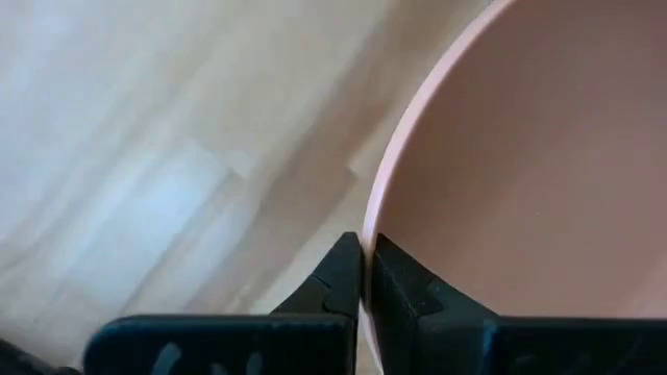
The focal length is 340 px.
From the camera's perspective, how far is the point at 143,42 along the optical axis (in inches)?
7.72

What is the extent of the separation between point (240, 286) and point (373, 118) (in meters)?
0.141

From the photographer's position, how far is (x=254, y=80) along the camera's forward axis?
20.7 centimetres

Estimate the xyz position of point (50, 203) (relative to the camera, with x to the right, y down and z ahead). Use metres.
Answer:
(-0.172, 0.008, 0.201)

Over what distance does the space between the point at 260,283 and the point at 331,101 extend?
12.8 cm

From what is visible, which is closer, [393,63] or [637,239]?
[637,239]

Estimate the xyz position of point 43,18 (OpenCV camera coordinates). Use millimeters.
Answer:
(-164, -97, 188)

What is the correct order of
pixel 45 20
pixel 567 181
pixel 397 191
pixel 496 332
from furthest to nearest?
1. pixel 45 20
2. pixel 567 181
3. pixel 397 191
4. pixel 496 332

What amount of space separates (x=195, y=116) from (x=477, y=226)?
0.171 m

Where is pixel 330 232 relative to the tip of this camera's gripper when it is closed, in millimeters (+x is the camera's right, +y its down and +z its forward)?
(-13, 9, 116)

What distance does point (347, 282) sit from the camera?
2.78 inches

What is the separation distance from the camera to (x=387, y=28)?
0.697ft

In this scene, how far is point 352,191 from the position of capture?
0.734 ft

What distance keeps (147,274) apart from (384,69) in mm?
200

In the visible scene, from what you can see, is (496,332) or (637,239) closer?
(496,332)

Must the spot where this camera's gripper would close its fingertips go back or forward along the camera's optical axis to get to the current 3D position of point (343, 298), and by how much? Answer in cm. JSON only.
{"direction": "back", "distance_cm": 4.6}

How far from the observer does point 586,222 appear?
14.0 centimetres

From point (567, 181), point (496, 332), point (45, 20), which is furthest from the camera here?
point (45, 20)

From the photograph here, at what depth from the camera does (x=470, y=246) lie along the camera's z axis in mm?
124

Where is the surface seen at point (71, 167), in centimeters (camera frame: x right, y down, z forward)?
(-15.9, -1.4, 20.0)

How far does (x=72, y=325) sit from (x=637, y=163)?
316 millimetres

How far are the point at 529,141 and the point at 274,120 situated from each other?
0.144 meters

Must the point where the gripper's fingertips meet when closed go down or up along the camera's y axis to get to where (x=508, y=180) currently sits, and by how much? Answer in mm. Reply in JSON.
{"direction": "up", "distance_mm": 23}

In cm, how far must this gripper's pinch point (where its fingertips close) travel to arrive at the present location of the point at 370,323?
2.4

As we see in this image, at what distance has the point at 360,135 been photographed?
0.219 metres

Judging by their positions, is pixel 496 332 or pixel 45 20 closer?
pixel 496 332

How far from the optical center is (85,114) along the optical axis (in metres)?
0.197
